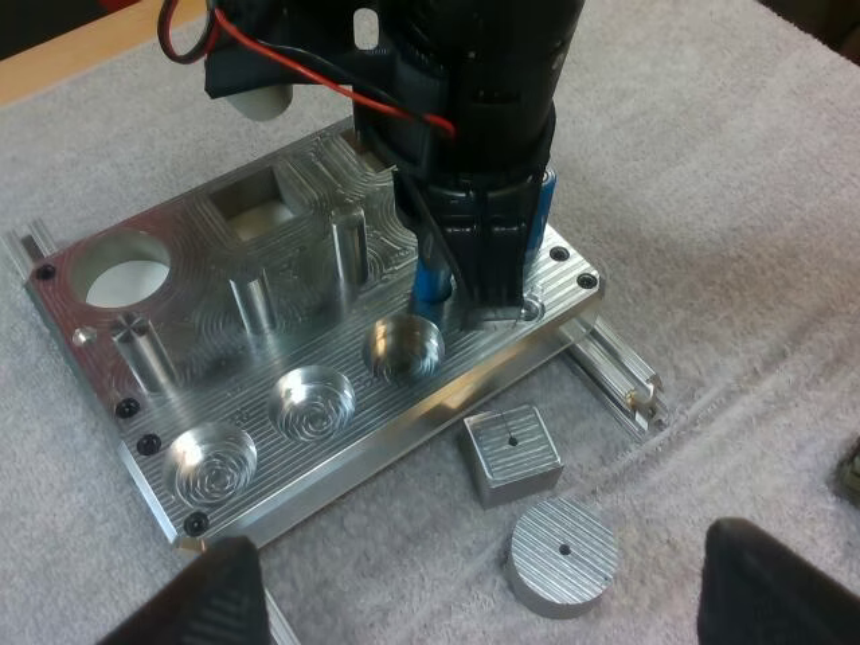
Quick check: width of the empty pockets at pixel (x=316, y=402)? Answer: 4.0 centimeters
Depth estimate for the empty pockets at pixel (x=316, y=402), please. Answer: 38.5 centimeters
